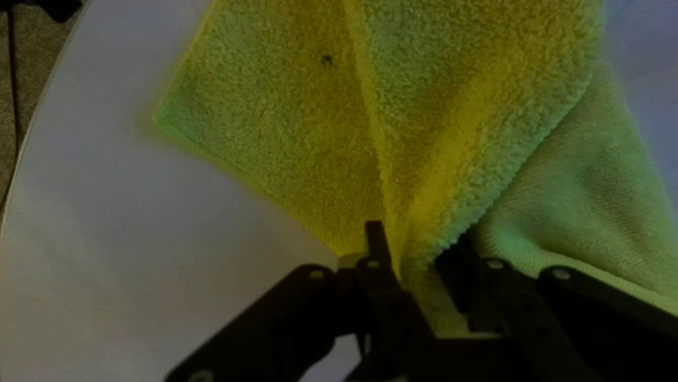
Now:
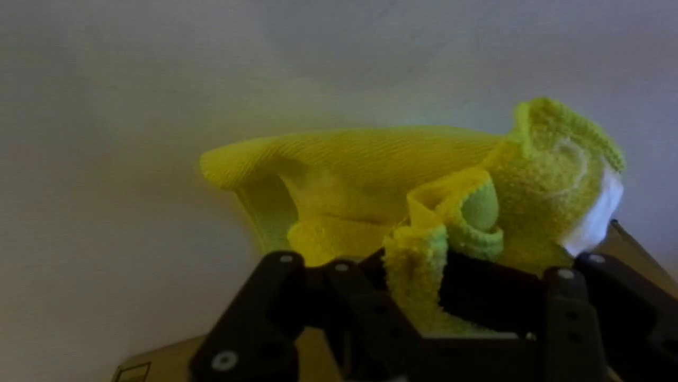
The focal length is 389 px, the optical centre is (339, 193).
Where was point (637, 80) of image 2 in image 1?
out of view
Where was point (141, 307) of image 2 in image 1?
out of view
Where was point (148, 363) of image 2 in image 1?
out of view
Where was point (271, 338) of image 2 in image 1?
on the gripper
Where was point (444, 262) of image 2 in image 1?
on the gripper
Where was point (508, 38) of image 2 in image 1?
out of view
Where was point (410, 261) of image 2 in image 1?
on the gripper
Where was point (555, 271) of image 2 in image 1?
on the gripper
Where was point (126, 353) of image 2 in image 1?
out of view
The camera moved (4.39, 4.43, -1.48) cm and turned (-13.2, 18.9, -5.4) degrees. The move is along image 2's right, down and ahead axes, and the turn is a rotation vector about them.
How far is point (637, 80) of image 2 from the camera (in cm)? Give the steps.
Same point in image 1: out of view, so can't triangulate
Depth ≈ 23.4 cm
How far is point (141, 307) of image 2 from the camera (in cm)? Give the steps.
Same point in image 1: out of view, so can't triangulate
Depth ≈ 34.4 cm
